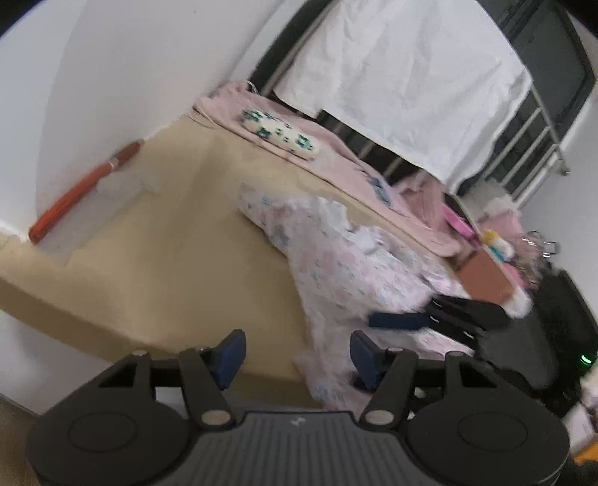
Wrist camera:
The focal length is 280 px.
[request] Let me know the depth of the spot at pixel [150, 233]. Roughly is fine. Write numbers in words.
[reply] nineteen centimetres
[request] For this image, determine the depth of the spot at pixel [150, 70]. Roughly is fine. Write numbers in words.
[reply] seventeen centimetres
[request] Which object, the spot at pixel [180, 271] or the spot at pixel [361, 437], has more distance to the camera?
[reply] the spot at pixel [180, 271]
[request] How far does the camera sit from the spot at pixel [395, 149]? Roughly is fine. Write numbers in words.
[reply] eighty centimetres
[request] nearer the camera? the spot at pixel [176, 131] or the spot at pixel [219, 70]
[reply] the spot at pixel [176, 131]
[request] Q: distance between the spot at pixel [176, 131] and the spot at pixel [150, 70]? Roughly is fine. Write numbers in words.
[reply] nineteen centimetres
